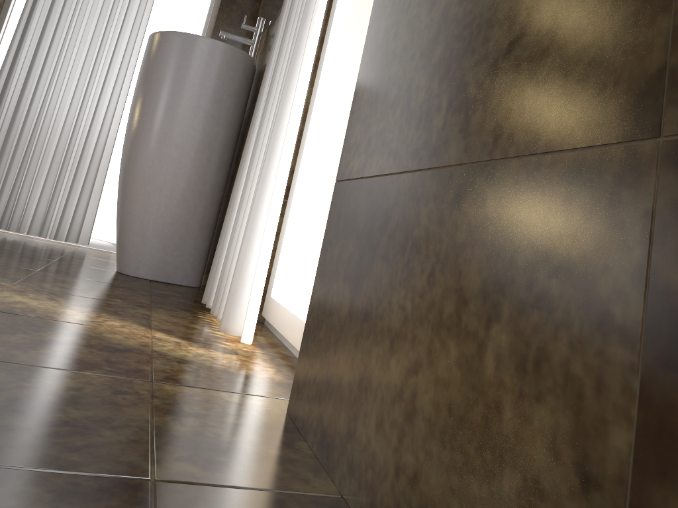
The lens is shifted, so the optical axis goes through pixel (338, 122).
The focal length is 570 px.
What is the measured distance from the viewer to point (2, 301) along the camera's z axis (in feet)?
3.95

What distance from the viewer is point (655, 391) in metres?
0.30

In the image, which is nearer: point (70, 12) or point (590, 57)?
point (590, 57)

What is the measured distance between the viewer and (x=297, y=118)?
1.28m

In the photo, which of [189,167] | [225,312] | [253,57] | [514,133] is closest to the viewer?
[514,133]

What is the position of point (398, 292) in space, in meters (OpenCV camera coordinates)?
(0.06, 0.18, 0.61)

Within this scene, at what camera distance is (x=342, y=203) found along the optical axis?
0.87 metres

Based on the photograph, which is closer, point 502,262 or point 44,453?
point 502,262

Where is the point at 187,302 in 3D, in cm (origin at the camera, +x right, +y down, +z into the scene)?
(-46, 54, 173)

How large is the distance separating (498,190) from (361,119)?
0.43m

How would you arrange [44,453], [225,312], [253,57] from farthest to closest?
1. [253,57]
2. [225,312]
3. [44,453]

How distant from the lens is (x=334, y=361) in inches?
28.9

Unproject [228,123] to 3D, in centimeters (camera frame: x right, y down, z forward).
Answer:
(-42, 0, 215)

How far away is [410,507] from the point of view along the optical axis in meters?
0.49

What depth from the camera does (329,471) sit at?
66cm

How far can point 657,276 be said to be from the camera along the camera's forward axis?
12.5 inches

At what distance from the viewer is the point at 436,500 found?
45 centimetres

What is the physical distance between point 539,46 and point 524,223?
15 centimetres

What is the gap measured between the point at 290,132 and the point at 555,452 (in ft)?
3.15

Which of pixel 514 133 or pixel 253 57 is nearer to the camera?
pixel 514 133

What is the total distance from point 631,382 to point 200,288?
2.01 metres

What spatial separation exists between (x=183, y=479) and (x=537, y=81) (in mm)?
516

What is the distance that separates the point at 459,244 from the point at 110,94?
255 centimetres
